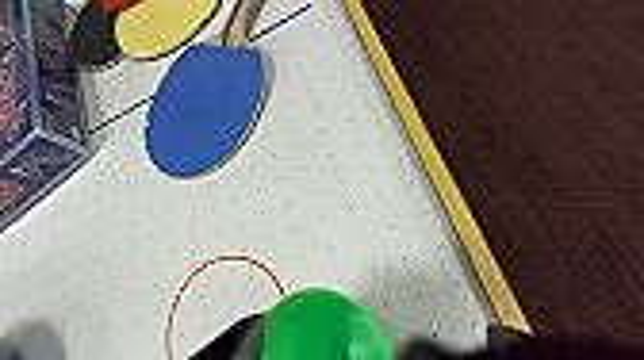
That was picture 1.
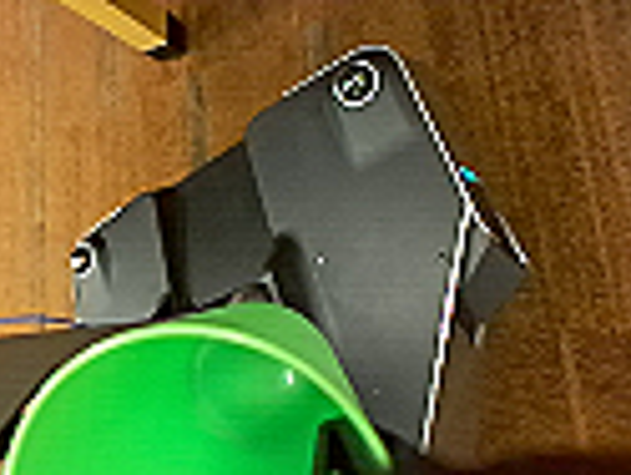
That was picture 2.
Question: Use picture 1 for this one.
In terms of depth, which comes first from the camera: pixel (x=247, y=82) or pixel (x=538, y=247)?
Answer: pixel (x=247, y=82)

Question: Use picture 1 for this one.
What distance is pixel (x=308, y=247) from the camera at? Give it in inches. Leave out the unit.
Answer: 11.1

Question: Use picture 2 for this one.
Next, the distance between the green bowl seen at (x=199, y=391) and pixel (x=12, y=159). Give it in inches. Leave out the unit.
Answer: 59.6

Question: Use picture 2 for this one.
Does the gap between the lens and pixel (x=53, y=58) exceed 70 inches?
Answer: no

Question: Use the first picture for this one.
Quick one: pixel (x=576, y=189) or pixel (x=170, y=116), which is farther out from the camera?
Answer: pixel (x=576, y=189)

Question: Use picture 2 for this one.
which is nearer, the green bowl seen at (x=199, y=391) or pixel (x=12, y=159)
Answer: green bowl seen at (x=199, y=391)

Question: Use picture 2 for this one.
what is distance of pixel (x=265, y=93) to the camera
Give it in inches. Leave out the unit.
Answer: 36.9

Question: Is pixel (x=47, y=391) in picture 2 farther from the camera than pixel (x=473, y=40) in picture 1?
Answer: no

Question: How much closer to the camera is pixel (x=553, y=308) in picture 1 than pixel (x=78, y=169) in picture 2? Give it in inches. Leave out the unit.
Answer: 15.1

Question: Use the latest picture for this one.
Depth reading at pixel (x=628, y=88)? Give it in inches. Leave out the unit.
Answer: 26.6

